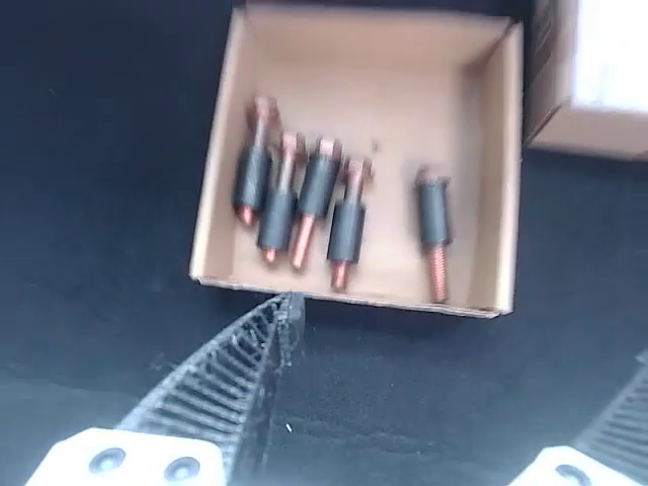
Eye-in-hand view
> Which one is more distant from the lens: point (182,451) or point (617,467)?
point (617,467)
> What depth does the camera see point (159,176) at, in cm? Just the number.
28
> Point (159,176) is how far from point (586,406), in cm? Just the number.
27
> distance camera point (586,406)
(Unit: cm) Just the number.
24
